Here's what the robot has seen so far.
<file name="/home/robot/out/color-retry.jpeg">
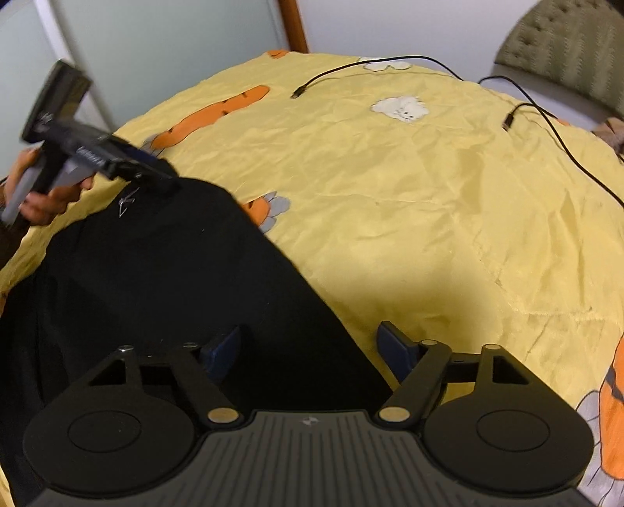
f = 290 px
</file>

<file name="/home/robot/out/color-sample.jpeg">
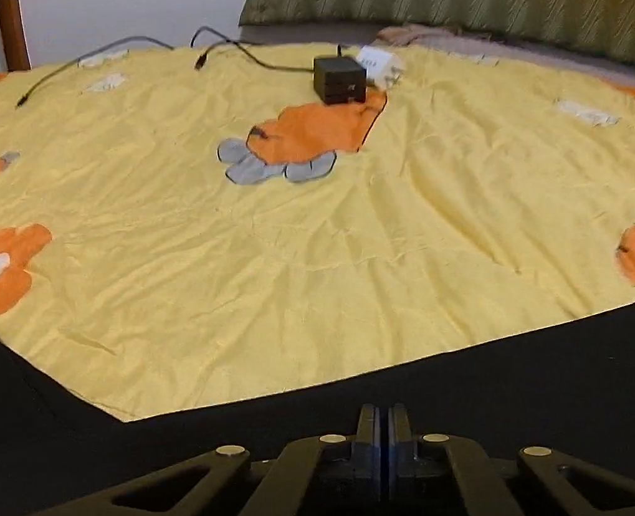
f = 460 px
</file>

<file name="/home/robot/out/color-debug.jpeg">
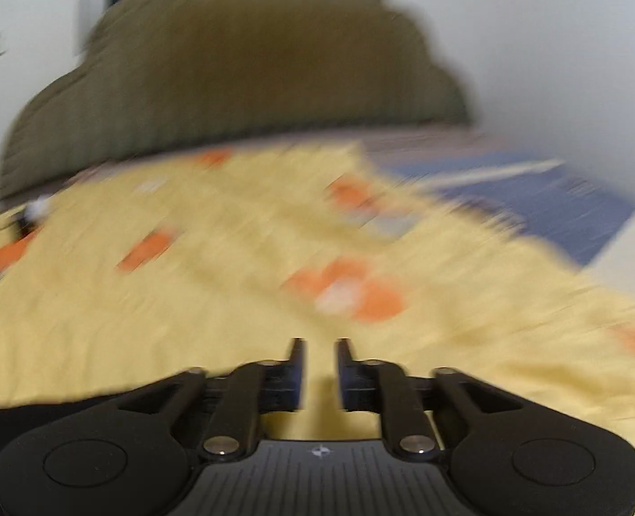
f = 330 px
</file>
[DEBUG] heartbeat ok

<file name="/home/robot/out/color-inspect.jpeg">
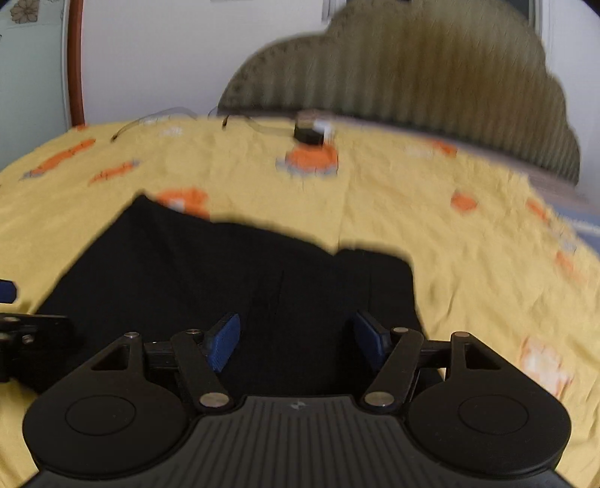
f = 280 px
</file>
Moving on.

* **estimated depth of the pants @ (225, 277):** 19.6 cm.
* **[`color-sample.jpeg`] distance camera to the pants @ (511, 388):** 16.6 cm.
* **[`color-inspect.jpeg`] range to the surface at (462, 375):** 6.1 cm.
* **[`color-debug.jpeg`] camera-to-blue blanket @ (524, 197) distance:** 62.9 cm.
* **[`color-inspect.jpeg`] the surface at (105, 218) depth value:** 28.5 cm.
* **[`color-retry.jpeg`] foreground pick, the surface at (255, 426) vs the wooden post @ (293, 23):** The surface at (255, 426).
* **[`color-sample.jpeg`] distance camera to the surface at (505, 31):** 83.3 cm.
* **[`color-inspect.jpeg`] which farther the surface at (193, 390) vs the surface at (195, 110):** The surface at (195, 110).
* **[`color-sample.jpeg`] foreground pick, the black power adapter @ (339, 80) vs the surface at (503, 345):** The surface at (503, 345).
